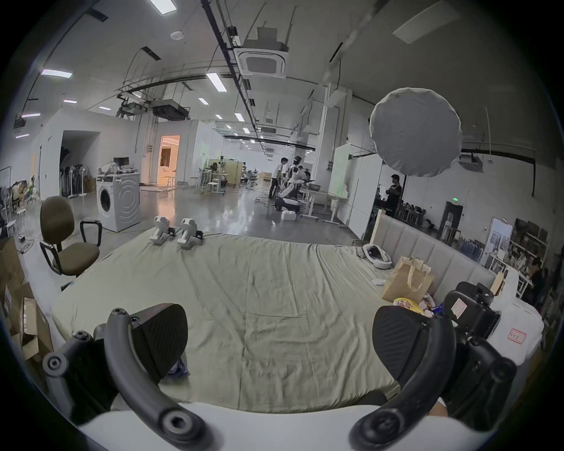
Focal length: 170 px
### How far is the surface at (246, 148) from me, looking through this camera (m)? Tell me briefly.
Close to 7.0 metres.

### How far does the surface at (242, 271) lie from the point of view of this shot (m)? Tell me briefly.
About 0.8 metres.

### The surface at (246, 148) is how far from the surface at (332, 82) (m)? Tell me briefly.
roughly 4.7 metres

### Looking at this photo, what's the depth of the surface at (411, 245) (m)? Tell me briefly.
I'd estimate 0.9 metres.

### Along the viewing direction, how far away is the surface at (177, 143) (m)? Tell me briefly.
Roughly 5.8 metres.

